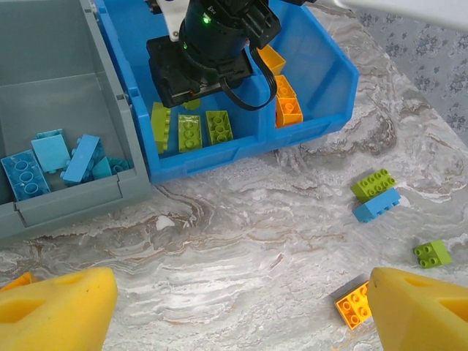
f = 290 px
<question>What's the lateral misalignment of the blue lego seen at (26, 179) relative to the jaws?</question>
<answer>Maybe 0.238 meters left.</answer>
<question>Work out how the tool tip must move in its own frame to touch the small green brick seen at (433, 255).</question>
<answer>It's 0.261 meters right, 0.191 meters down and 0.235 meters forward.</answer>
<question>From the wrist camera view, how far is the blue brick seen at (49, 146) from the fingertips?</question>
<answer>Something like 0.326 meters.</answer>
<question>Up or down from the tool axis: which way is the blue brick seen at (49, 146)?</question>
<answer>In the gripper frame, pointing straight at the blue brick seen at (49, 146) requires the gripper to move down.</answer>
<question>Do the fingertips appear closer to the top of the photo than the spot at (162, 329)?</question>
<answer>Yes.</answer>
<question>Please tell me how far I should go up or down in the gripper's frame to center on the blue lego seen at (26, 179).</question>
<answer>For the arm to point straight at the blue lego seen at (26, 179), its up/down shift in the gripper's frame is 0.068 meters down.</answer>
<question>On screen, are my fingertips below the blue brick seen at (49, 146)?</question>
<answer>Yes.</answer>
